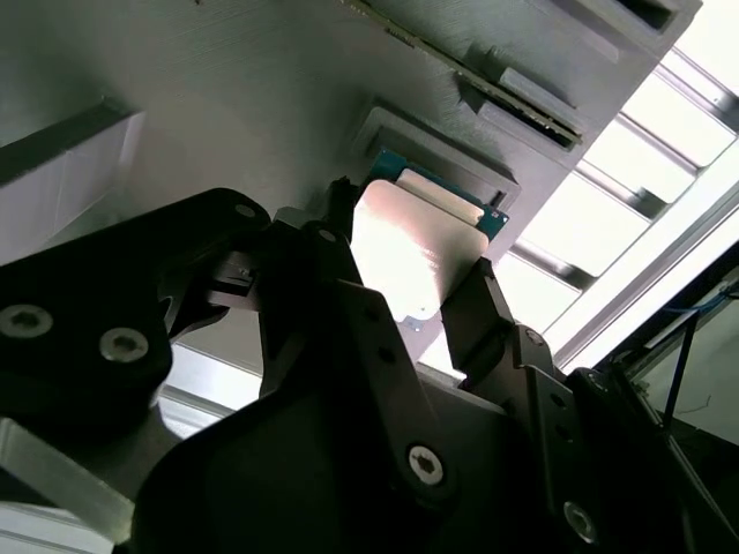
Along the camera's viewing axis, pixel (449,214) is 145 millimeters out.
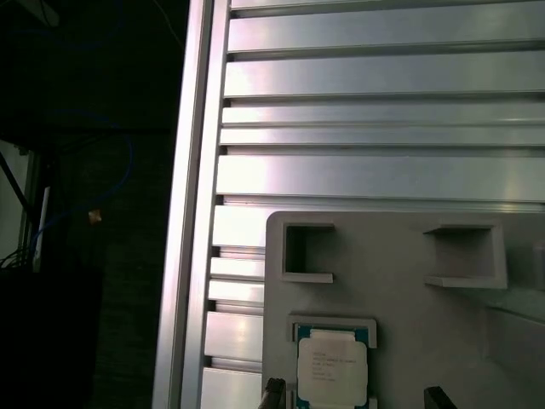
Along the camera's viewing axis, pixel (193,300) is 243 millimeters out.
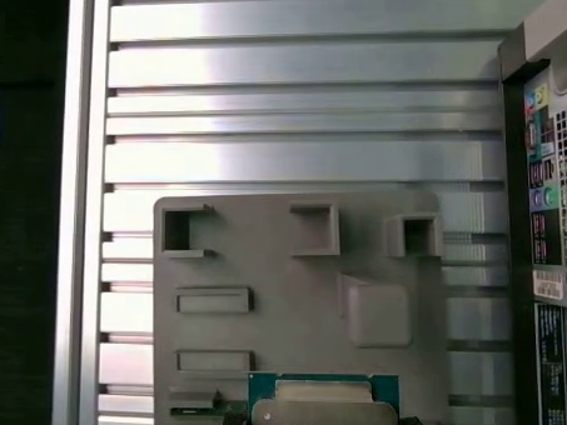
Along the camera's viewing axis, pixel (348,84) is 394 millimeters out.
